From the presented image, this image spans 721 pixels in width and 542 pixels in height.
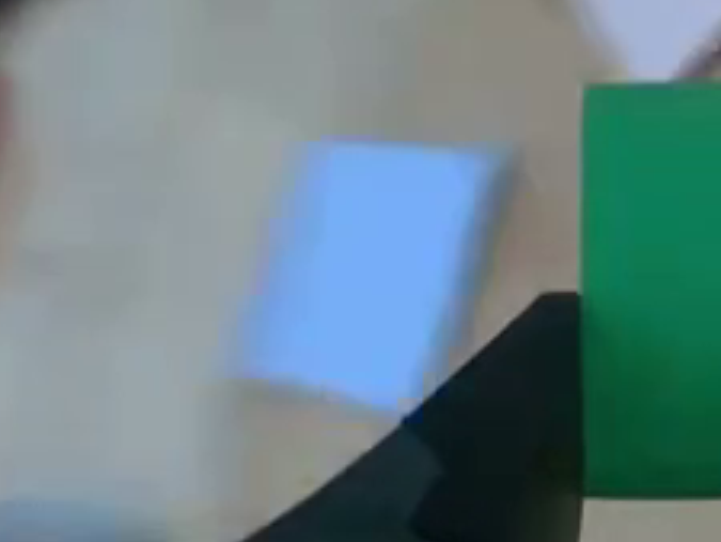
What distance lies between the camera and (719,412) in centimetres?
10.0

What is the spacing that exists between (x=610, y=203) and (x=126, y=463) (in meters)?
0.29

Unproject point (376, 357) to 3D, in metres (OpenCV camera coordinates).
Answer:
(0.006, 0.024, 0.299)

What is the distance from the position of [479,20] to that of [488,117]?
0.121 feet

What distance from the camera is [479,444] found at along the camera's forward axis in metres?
0.07

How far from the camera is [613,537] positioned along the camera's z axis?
23.1 centimetres

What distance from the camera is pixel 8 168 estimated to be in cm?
51.7

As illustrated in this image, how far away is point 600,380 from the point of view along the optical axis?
0.10 m

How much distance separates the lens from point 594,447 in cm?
10.2

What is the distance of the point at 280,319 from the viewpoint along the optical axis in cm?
32.9

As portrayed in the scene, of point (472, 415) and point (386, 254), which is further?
point (386, 254)

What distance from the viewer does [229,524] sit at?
326 mm

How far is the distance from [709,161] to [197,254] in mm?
294

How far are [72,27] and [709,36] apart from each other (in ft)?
1.19

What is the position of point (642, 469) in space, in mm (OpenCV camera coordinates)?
(27, 20, 100)

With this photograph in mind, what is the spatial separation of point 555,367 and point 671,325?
0.02 meters

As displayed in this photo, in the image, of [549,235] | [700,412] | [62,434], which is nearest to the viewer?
[700,412]

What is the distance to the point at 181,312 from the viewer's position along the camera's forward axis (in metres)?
0.38

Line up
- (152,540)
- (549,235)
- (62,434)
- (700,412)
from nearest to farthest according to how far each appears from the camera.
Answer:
(700,412)
(549,235)
(152,540)
(62,434)

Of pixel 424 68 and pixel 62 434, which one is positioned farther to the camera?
pixel 62 434

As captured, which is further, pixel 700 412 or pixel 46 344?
pixel 46 344

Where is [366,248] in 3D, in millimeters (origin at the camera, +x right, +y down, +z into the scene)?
(3, -7, 315)
